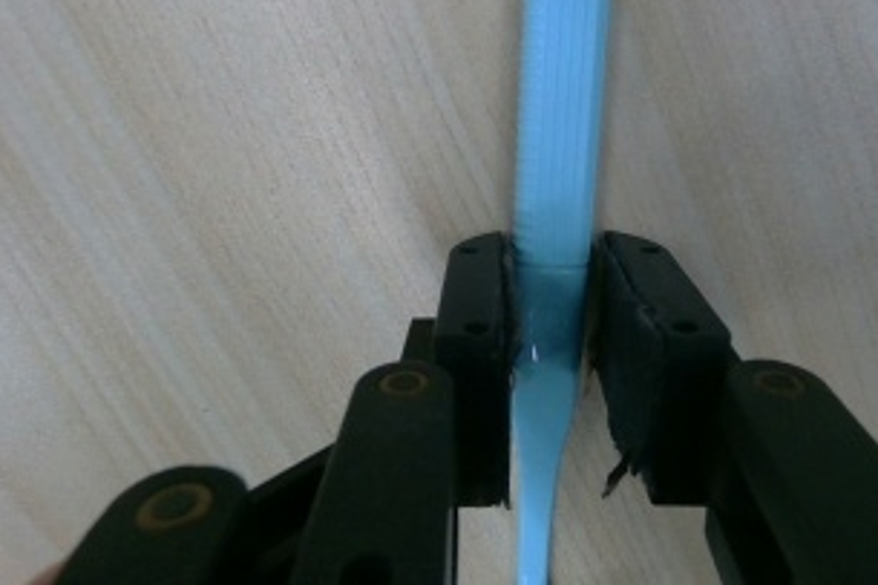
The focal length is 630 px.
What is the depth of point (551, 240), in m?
0.086
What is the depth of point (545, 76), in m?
0.081
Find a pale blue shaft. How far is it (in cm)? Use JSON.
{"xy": [551, 246], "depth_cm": 8.7}
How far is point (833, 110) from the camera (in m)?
0.101
